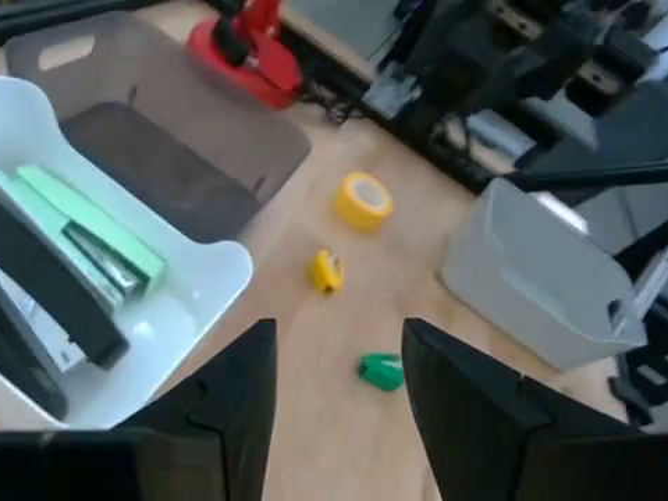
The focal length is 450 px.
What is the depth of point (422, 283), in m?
0.464
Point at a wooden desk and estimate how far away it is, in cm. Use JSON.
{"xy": [306, 209], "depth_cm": 45.0}
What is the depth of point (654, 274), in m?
0.587
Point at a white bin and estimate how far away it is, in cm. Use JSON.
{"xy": [181, 301], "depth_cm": 30.9}
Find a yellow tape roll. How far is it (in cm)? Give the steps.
Location: (362, 199)
Endpoints: (343, 183), (381, 222)
Apparent size = √((381 - 343)² + (222 - 183)²) = 54 px
True size ≈ 5.6 cm
Depth = focal length · true size / apparent size = 450 · 5.6 / 54 = 46.7 cm
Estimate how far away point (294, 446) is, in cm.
29.5
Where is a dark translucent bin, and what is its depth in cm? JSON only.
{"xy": [195, 159], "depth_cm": 42.0}
